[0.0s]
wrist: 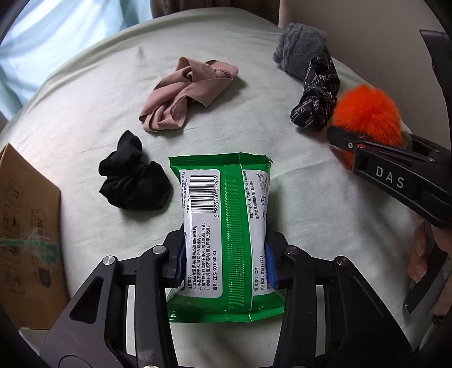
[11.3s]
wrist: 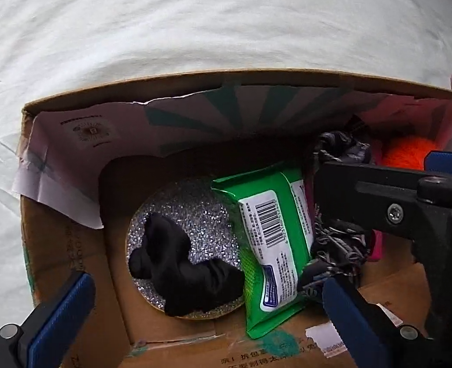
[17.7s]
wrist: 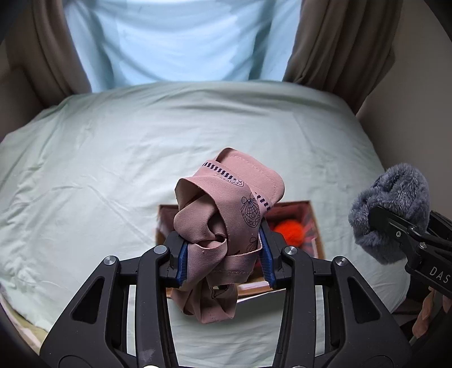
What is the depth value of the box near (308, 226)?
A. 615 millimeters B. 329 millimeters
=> B
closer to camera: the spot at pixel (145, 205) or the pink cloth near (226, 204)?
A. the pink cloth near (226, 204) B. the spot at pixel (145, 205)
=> A
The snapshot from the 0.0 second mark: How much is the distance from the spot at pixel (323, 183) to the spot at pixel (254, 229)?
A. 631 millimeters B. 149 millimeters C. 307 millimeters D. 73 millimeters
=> D
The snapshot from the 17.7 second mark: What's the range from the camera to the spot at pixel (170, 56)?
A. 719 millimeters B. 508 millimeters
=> A
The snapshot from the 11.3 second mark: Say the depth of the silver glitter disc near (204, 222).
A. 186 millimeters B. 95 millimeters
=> A
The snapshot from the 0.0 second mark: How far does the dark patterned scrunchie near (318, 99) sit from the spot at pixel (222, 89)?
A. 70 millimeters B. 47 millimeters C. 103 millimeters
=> C
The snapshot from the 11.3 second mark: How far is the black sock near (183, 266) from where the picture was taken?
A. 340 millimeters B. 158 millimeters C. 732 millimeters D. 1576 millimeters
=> B
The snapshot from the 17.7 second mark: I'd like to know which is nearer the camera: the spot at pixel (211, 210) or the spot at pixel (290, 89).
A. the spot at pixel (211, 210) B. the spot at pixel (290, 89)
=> A
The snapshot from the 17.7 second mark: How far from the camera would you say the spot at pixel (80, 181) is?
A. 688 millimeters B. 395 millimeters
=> B
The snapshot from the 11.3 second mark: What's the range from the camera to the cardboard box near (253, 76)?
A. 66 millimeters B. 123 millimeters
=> B
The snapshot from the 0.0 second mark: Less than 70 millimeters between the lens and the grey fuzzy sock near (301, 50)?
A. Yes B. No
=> B
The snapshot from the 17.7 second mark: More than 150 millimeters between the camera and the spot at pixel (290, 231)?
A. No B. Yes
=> B
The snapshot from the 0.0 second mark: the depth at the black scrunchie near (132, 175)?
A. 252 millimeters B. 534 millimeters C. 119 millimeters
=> C
